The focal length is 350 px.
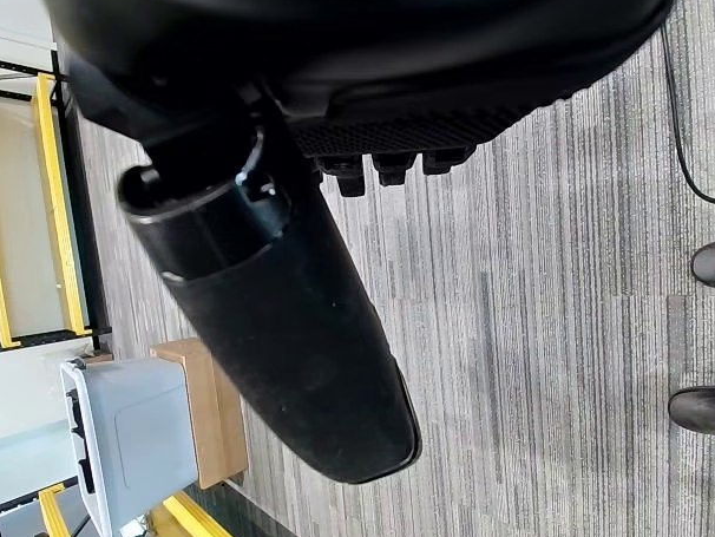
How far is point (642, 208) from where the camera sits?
1.738ft

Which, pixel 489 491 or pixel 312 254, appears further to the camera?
pixel 489 491

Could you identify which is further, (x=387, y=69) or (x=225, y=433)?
(x=225, y=433)

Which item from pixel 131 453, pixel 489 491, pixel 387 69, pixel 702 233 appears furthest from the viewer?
pixel 131 453

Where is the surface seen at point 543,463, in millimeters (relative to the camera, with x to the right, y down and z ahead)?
(335, 351, 635)

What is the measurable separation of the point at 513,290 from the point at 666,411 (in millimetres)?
278

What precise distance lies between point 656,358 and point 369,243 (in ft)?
1.89

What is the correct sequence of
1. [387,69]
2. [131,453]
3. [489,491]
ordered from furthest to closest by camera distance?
1. [131,453]
2. [489,491]
3. [387,69]

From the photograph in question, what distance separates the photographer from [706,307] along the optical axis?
0.49 meters

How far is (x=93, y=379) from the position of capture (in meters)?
1.12

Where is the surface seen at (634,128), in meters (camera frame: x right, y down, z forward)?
(0.403, -0.204, 0.529)

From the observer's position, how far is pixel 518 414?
0.65 metres

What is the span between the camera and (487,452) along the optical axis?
696 mm

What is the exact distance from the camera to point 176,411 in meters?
1.27

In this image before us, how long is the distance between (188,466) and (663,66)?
1622 mm

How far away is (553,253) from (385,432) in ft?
1.98

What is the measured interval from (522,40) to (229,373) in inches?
3.14

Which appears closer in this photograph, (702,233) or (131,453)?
(702,233)

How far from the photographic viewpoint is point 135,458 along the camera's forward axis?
1.15 m

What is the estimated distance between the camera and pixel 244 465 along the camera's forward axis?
140.3 centimetres

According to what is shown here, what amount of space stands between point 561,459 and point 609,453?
0.250 ft

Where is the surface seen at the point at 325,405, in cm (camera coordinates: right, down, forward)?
(-0.8, 3.3, 8.4)

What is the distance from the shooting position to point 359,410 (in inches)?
3.47
